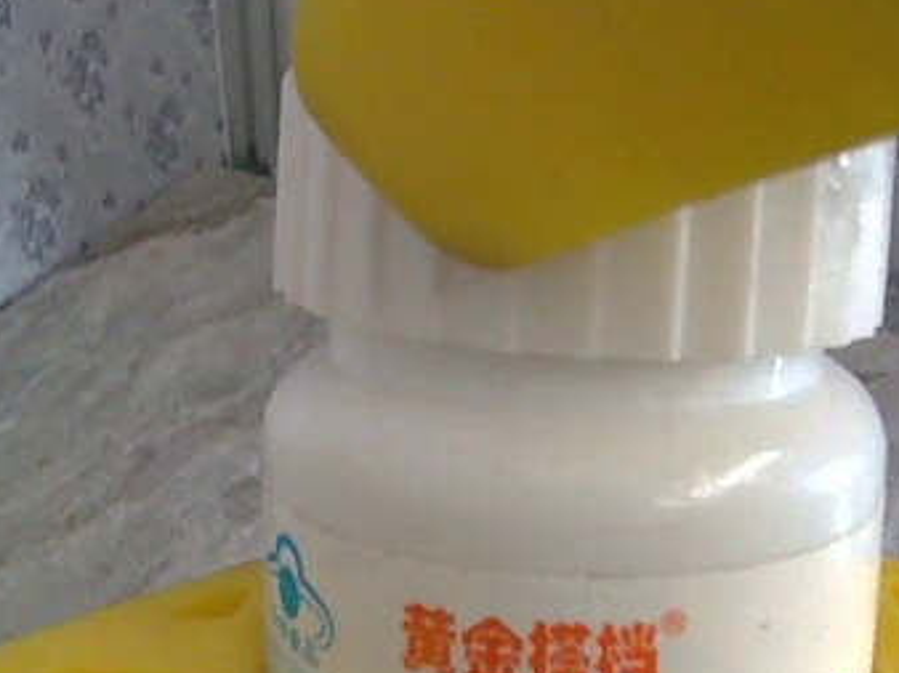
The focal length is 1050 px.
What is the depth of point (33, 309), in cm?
55.5
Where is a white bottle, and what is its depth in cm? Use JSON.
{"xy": [573, 501], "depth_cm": 5.7}
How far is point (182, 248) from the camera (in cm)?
61.6
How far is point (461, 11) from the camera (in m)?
0.04
